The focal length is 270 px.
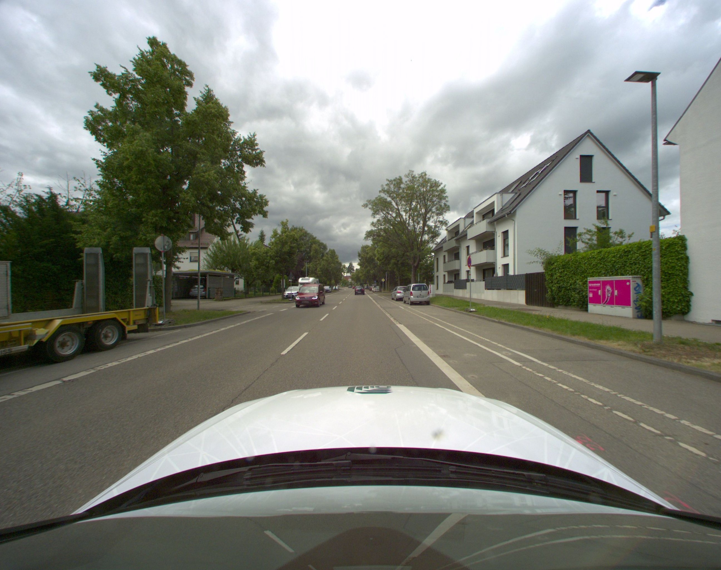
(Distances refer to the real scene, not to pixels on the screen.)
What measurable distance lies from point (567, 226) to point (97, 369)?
90.1 ft

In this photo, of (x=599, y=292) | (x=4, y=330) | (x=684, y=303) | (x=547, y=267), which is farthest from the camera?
(x=547, y=267)

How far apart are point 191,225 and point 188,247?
126 centimetres

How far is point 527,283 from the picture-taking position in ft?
58.6

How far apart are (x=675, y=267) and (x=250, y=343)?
14.2 metres

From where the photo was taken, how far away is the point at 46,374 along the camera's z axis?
4.95 meters

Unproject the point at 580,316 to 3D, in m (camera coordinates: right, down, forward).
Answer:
(8.77, 1.33, 11.03)

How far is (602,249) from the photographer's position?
40.0 ft

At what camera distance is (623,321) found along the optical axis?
30.7ft

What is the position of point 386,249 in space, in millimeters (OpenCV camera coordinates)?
(2941, -4664, 37221)

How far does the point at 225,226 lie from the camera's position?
51.0 feet

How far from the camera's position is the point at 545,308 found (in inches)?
588

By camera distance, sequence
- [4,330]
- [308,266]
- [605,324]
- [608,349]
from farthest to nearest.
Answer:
[308,266], [605,324], [608,349], [4,330]

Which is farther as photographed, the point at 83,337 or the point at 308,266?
the point at 308,266

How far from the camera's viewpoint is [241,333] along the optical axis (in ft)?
29.9

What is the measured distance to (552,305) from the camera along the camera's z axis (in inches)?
612

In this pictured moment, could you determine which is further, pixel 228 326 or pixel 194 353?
pixel 228 326

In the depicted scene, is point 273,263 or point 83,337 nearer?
point 83,337

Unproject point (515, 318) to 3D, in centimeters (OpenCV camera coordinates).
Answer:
(587, 135, 1059)

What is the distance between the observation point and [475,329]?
918 centimetres

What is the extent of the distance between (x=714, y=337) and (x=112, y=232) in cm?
1957

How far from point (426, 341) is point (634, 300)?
921 cm

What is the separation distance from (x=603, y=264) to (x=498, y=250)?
12.5 metres
